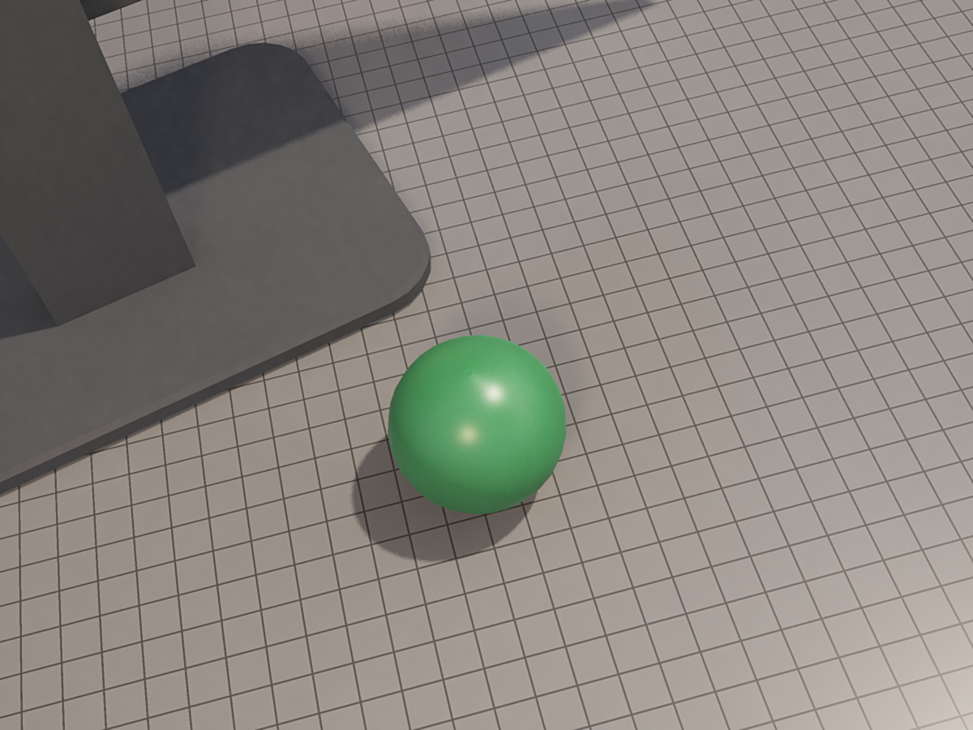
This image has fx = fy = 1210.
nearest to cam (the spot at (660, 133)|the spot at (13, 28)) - the spot at (13, 28)
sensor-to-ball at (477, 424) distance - 356 millimeters
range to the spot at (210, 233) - 470 millimeters
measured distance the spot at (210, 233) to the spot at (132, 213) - 46 millimeters
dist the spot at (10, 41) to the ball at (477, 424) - 180 millimeters
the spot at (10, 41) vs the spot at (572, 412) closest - the spot at (10, 41)
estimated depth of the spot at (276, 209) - 474 millimeters
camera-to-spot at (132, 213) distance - 428 millimeters
